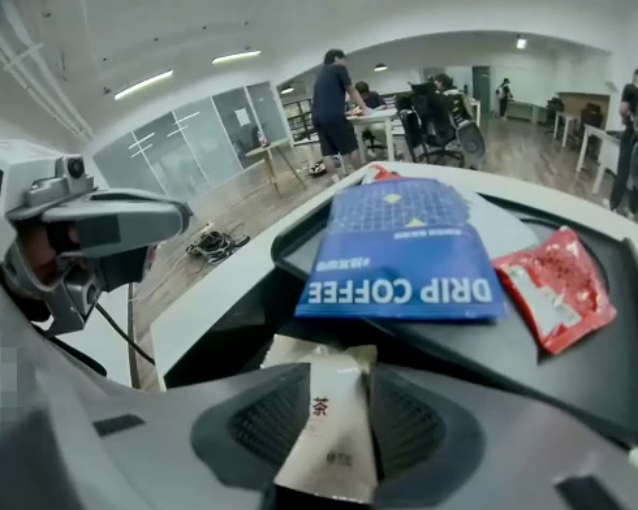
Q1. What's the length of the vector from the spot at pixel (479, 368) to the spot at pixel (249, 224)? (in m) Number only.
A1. 2.5

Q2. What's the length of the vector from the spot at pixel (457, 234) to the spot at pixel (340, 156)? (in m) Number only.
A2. 2.4

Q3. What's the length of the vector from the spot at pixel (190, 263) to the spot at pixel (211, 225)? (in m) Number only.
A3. 0.8

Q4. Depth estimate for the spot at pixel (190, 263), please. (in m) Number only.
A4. 2.1

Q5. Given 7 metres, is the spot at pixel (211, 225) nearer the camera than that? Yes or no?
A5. yes

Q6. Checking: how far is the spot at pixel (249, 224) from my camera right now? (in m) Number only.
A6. 2.4

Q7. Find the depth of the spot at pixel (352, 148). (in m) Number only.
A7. 2.1

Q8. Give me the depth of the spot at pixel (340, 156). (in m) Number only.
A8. 2.2

